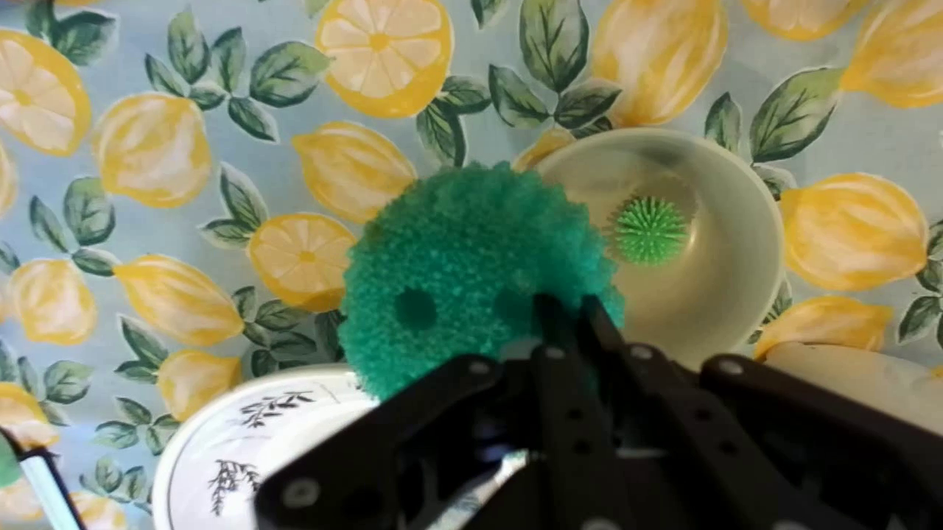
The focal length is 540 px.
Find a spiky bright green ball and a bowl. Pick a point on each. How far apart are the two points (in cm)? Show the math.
Spiky bright green ball: at (649, 232), depth: about 31.7 cm
Bowl: at (737, 244), depth: about 30.5 cm
Difference across the image: about 4.6 cm
Depth difference = 31.7 - 30.5 = 1.2 cm
Distance = sqrt(difference across the image^2 + depth difference^2) = sqrt(4.6^2 + 1.2^2) = 4.8 cm
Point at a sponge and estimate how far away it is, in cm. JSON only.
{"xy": [456, 250], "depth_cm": 16.5}
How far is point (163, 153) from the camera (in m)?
0.35
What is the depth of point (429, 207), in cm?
17.1
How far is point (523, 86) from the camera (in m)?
0.31
